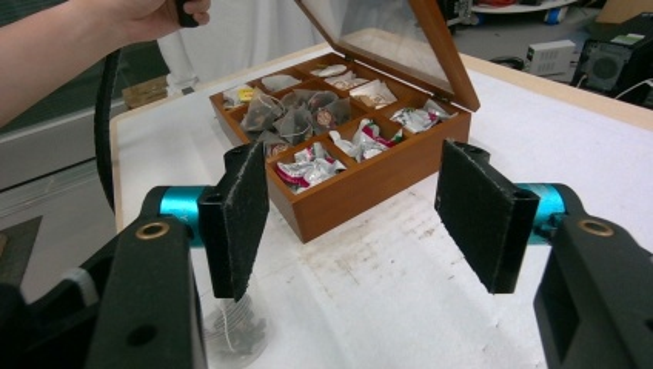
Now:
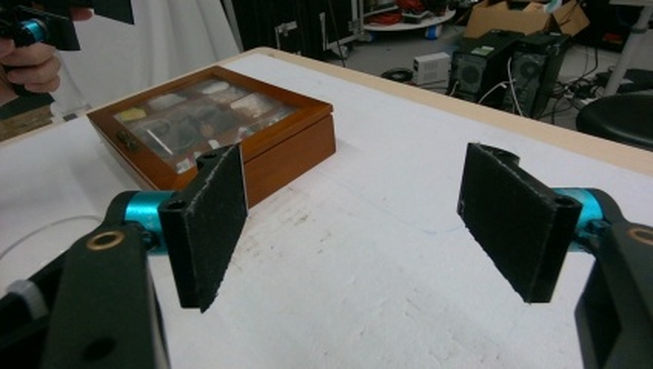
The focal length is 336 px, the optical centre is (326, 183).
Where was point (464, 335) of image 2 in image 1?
out of view
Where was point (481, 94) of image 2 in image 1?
[615, 92]
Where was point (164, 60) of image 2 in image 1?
[265, 38]
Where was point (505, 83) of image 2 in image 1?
[652, 81]
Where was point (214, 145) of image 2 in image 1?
[335, 136]
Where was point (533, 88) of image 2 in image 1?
out of view
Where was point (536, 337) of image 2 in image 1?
out of view
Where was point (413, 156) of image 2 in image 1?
[568, 171]
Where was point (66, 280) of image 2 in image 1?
on the gripper
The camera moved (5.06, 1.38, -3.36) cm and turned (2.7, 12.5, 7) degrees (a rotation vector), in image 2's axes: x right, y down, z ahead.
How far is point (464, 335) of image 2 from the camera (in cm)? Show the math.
Match in image 1: out of view, so can't triangulate
Depth by eye ≈ 22.3 cm
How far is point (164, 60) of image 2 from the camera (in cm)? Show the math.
Match in image 1: (265, 38)
Lens distortion: small
Corrected for the turn = (265, 38) rotated by (-2.7, -12.5, -7) degrees = (169, 60)
Shift in x = 169 - 164 = 5 px, too small to triangulate
Depth by eye ≈ 170.8 cm
